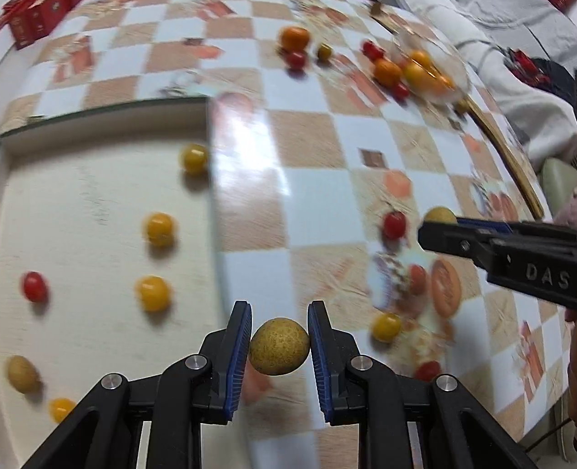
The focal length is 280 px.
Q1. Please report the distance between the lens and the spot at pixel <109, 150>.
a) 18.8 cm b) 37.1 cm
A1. a

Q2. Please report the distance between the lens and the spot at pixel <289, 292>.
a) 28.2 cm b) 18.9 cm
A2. b

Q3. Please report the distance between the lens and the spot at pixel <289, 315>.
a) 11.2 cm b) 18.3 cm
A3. b

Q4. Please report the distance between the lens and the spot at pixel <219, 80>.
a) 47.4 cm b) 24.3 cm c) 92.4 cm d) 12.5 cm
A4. b

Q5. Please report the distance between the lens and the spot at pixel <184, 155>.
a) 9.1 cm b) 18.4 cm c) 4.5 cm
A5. b

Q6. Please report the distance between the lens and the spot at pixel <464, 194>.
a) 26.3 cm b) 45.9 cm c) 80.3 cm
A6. a

